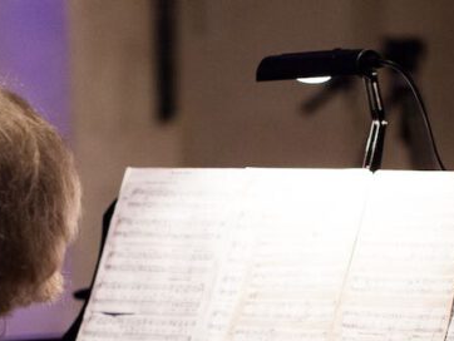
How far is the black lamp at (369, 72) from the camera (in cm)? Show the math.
Edge pixels: (295, 52), (443, 170)
Actual size ≈ 35.2 cm
Apparent size = √((443 - 295)² + (170 - 52)²) = 189 px
Focal length ≈ 2660 px
Distance = focal length × actual size / apparent size = 2660 × 35.2 / 189 = 495.4 cm
